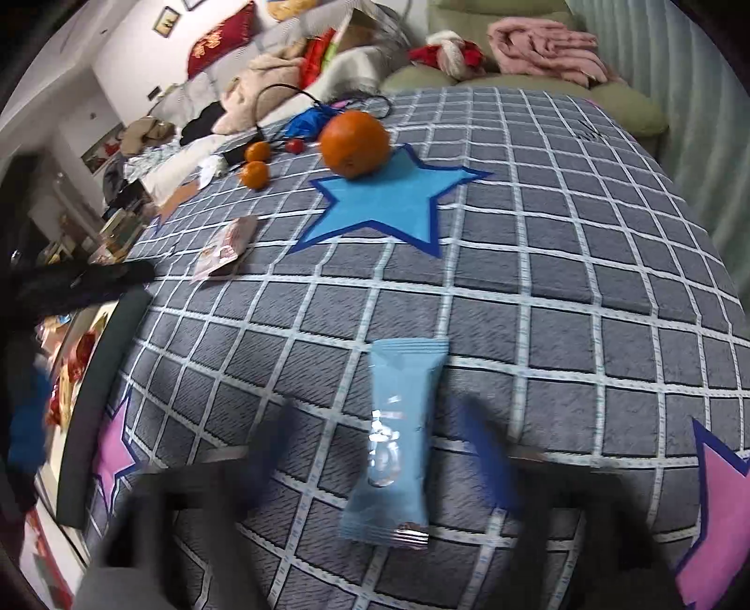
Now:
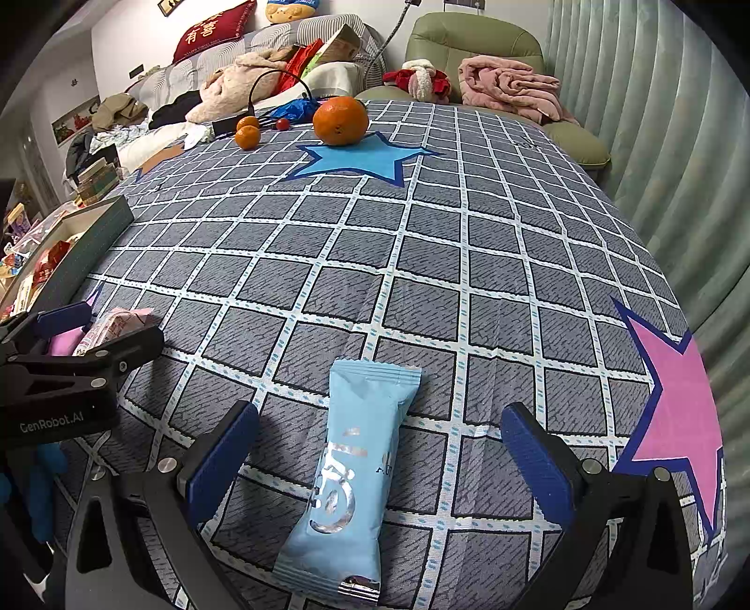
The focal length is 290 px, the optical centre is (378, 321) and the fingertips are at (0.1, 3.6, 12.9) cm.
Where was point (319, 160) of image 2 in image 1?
[335, 207]
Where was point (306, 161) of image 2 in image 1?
[320, 210]
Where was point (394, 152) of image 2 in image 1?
[428, 181]
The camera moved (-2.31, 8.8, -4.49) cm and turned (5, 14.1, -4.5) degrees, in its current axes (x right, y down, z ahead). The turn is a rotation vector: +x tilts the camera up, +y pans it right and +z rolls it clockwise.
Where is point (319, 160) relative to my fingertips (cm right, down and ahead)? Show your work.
Match in image 1: (335, 207)
Lens distortion: too large to triangulate
Depth by eye ≈ 26.6 cm
Right of the camera ≈ -6.2 cm
Down from the camera ≈ -16.8 cm
Offset = (right, down, depth) - fingertips = (-6.2, -16.8, 26.6) - (0.1, 3.6, 12.9) = (-6.3, -20.4, 13.7) cm
Between the fingers? no
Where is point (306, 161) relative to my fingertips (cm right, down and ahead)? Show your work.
Match in image 1: (320, 210)
Lens distortion: too large to triangulate
Depth by eye ≈ 26.7 cm
Right of the camera ≈ -7.6 cm
Down from the camera ≈ -16.9 cm
Offset = (right, down, depth) - fingertips = (-7.6, -16.9, 26.7) - (0.1, 3.6, 12.9) = (-7.7, -20.5, 13.8) cm
Between the fingers? no
